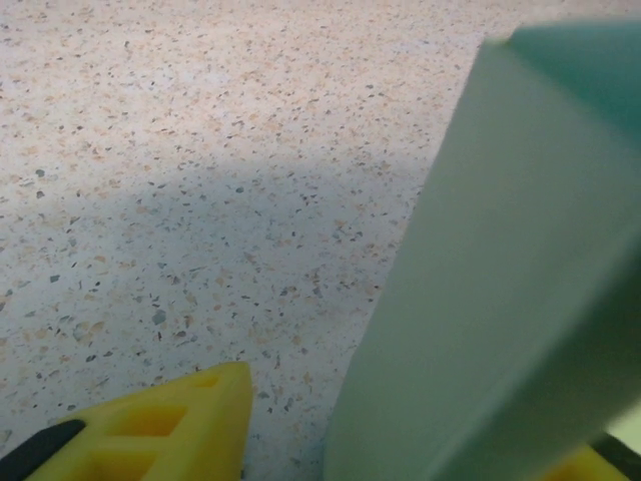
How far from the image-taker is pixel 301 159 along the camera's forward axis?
7.19 inches

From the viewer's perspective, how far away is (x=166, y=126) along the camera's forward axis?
0.183 metres

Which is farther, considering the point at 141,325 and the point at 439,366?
the point at 141,325

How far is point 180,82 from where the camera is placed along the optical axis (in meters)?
0.204

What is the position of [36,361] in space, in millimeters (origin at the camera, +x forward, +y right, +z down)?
(115, -85, 36)

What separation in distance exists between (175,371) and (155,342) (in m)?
0.012

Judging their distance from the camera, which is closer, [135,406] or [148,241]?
[135,406]

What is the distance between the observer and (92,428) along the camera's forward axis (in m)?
0.062

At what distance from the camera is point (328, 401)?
12.1cm

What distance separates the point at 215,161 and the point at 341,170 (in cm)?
5.7

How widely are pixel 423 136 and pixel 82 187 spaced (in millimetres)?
162

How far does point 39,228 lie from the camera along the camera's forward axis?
14.1cm

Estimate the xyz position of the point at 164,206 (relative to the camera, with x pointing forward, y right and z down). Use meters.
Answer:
(0.155, -0.062, -0.013)

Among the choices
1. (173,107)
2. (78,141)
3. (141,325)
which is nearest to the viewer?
(141,325)

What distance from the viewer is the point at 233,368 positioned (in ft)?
0.279

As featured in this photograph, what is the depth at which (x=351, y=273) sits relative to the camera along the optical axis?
15.0 cm

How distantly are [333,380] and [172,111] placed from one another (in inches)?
5.77
